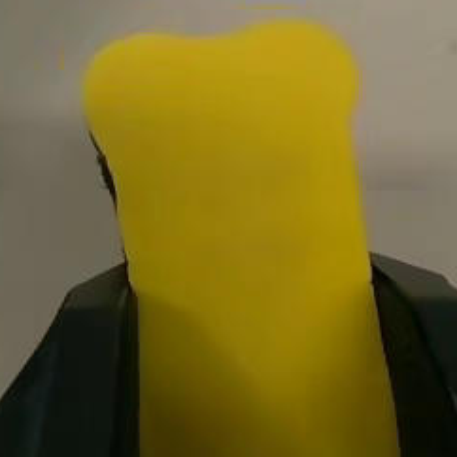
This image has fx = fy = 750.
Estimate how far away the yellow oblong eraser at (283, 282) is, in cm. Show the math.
Physical span ≈ 2.7 cm
Opposite edges: (138, 298), (369, 273)
Apparent span = √((369 − 138)² + (298 − 273)²) = 232 px
Distance from the camera = focal length × physical span / apparent span = 750 × 2.7 / 232 = 8.7 cm
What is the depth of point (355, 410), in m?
0.083
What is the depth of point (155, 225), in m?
0.089
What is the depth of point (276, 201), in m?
0.090
